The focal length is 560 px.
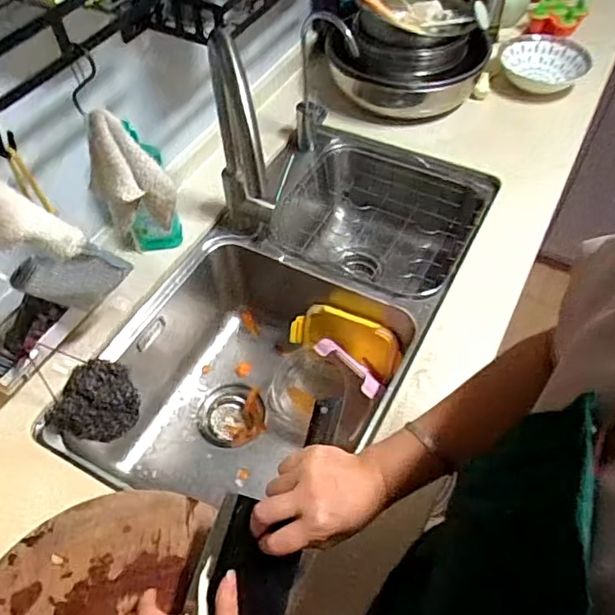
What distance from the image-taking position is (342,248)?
1.072 meters

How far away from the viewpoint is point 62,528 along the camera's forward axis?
1.908 feet

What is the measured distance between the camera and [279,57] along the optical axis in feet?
3.449

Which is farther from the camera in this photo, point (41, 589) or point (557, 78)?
point (557, 78)

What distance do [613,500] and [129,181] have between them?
0.523 m

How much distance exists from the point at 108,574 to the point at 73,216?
1.567ft

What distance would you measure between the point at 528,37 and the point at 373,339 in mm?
685

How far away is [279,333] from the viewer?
99.4 centimetres

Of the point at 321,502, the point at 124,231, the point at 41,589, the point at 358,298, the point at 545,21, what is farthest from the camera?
the point at 545,21

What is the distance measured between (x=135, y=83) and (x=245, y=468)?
58.3 cm

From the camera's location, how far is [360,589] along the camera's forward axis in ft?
1.886

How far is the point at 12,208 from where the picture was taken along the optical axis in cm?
47.2

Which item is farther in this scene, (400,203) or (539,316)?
(539,316)

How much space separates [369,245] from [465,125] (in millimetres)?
274

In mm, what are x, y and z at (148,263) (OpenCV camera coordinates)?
(-243, -68, 854)

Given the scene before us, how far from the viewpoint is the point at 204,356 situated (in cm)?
97.2

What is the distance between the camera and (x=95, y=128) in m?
0.562

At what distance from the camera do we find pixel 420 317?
32.16 inches

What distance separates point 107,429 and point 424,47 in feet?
2.567

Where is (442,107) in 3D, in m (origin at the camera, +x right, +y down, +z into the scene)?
(0.242, -0.359, 0.998)

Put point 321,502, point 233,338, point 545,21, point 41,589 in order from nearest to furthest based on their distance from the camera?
point 321,502, point 41,589, point 233,338, point 545,21

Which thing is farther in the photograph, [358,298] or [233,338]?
[233,338]

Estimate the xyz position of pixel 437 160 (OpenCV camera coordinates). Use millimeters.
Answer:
(224, -254, 960)
